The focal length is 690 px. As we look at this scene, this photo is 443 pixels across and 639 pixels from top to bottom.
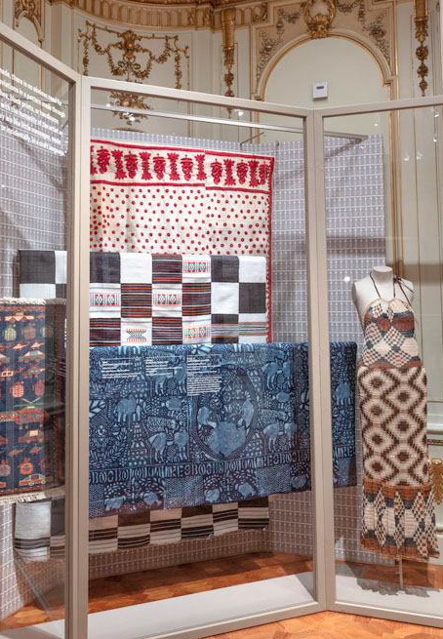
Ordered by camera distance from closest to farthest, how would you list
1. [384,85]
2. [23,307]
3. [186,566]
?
[23,307] < [186,566] < [384,85]

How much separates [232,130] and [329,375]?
45.2 inches

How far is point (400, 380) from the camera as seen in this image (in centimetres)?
303

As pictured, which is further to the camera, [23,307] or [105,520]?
[105,520]

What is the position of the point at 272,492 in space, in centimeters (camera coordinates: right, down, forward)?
(22, 74, 307)

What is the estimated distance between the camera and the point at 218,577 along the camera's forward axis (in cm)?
323

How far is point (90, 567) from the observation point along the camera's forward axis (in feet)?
10.2

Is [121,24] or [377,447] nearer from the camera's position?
[377,447]

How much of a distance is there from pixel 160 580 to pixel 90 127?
2013mm

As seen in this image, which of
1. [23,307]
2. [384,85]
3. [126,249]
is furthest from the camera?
[384,85]

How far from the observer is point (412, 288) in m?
3.04

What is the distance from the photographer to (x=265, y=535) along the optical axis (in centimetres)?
322

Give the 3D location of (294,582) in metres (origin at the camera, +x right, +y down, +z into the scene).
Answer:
(0.32, 1.17, 3.21)

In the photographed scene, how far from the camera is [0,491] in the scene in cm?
213

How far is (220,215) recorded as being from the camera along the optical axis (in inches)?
115

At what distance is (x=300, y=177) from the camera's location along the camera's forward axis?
309cm

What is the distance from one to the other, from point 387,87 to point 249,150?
1.47 metres

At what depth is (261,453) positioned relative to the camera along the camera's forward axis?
3.04 m

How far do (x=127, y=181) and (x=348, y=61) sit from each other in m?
2.02

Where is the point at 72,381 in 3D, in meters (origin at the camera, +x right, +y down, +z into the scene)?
(-0.54, 0.22, 2.49)

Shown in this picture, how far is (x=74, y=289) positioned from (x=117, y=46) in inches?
92.5

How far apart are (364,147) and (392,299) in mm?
694

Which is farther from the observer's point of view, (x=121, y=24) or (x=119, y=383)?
(x=121, y=24)
